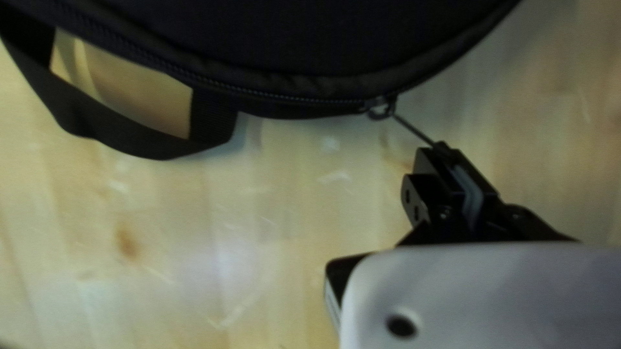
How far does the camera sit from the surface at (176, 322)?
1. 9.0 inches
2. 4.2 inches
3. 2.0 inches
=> 1.
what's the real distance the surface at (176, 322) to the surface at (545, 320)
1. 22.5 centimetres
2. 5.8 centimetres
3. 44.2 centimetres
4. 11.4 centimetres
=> 1.
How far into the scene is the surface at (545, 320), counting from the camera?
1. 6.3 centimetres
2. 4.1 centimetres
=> 1.
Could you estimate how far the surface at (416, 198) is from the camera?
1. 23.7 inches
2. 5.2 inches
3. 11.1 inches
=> 2.
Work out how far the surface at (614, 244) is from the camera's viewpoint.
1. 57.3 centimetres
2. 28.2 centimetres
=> 2.
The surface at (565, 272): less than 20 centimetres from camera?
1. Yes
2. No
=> 1.
